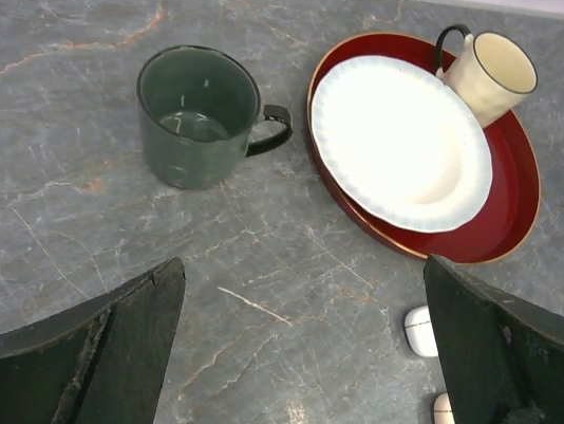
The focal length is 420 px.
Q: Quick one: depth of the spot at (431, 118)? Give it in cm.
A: Estimated at 45.9 centimeters.
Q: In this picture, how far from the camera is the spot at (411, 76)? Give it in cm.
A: It's roughly 45.9 centimeters from the lens.
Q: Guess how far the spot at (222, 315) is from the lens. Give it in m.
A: I'd say 0.340 meters.
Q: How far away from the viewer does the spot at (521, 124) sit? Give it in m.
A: That's 0.510 meters.
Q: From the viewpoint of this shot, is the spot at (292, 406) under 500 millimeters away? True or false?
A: true
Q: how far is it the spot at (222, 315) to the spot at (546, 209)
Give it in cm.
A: I'd say 42.5 centimeters.
